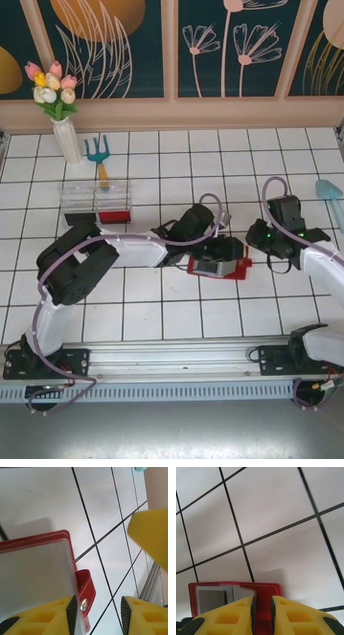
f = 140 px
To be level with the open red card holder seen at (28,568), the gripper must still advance 1.8 centimeters.
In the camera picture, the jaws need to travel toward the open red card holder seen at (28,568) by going up.
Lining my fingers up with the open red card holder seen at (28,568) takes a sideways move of 5.3 centimeters to the left.
